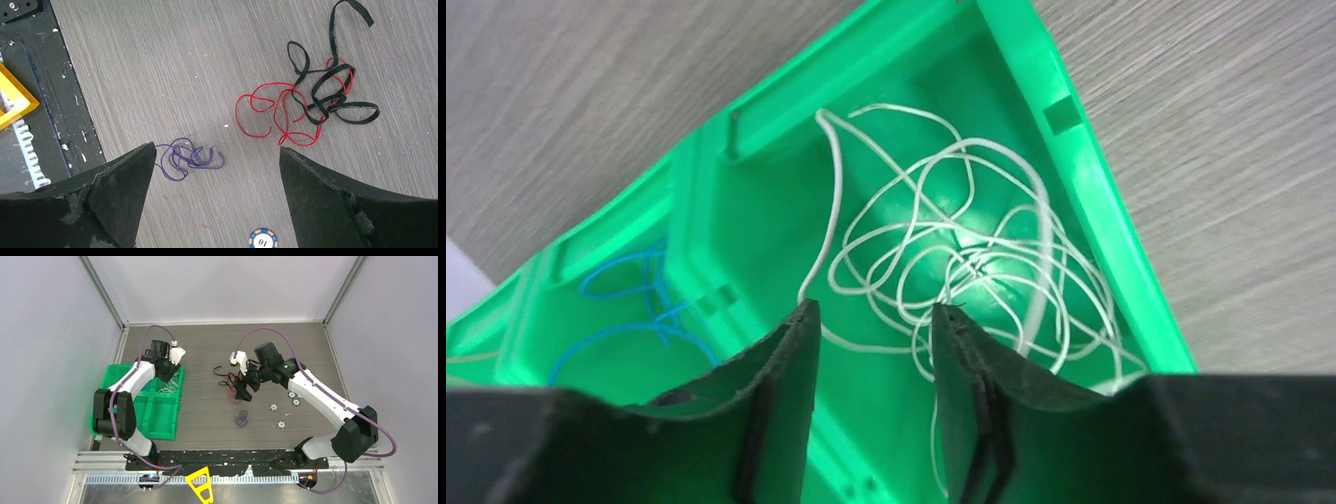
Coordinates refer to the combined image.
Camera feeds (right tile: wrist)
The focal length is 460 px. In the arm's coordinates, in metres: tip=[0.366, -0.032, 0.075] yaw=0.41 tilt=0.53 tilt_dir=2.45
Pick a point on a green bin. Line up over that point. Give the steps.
Green bin: at (1097, 210)
Spot straight below the gripper: (918, 241)
Gap right in the picture ≈ 0.058 m
Gap up in the picture ≈ 0.043 m
Picture right, in the arm's axes = (cos(yaw), sin(yaw)) = (cos(0.41), sin(0.41)) = (0.917, 0.399)
Picture up, in the arm's axes = (-sin(yaw), cos(yaw)) = (-0.399, 0.917)
Move = gap right · picture right + gap up · picture up = 0.058 · (0.917, 0.399) + 0.043 · (-0.399, 0.917) = (0.036, 0.063) m
Goal = tip + move = (0.366, -0.032) + (0.036, 0.063) = (0.402, 0.031) m
Length of the move = √(0.036² + 0.063²) = 0.073 m
Already lined up (within 0.02 m)? 0.073 ≥ 0.02, so no
